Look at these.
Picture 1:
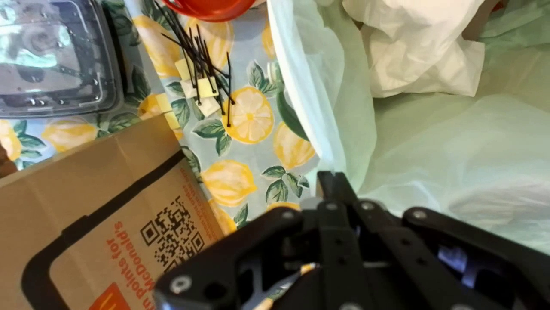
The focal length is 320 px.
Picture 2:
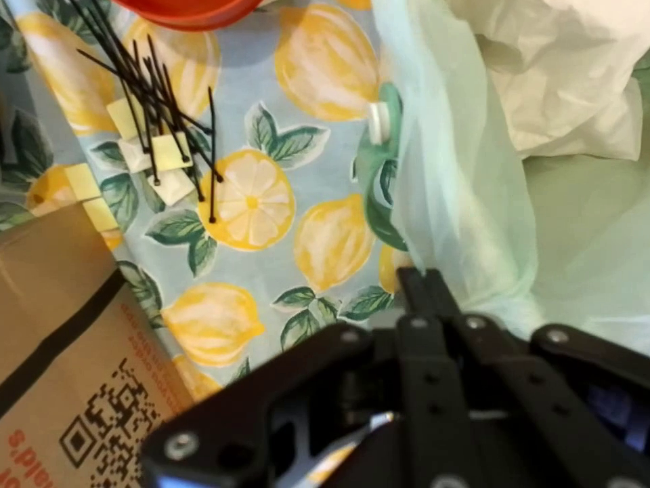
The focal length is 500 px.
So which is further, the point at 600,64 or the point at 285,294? the point at 285,294
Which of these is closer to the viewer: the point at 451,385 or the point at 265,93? the point at 451,385
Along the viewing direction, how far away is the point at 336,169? about 36.2 cm
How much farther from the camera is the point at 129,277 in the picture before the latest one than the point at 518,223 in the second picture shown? 15.5 cm
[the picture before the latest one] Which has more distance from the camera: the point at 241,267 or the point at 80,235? the point at 80,235
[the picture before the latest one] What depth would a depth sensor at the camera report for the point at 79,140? about 48.8 cm
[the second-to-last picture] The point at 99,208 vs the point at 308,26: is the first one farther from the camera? yes
